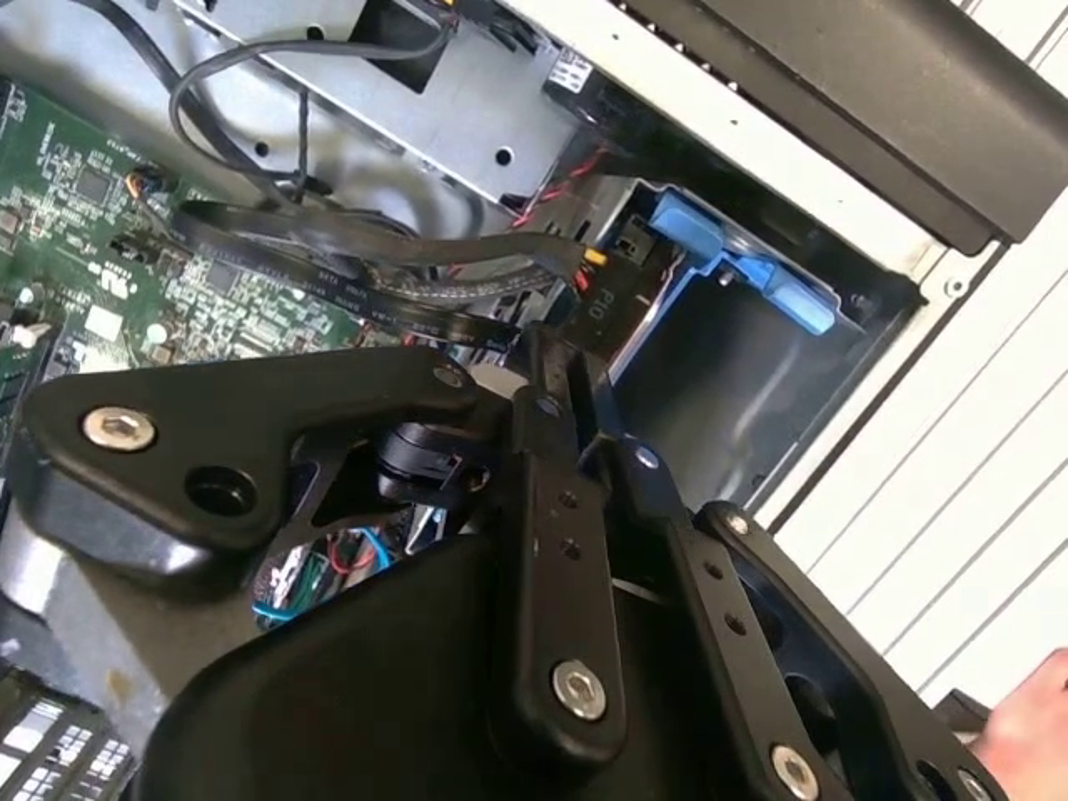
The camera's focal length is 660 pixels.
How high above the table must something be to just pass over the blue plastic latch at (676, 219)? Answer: 15.7 cm
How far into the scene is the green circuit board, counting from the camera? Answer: 28.1 cm
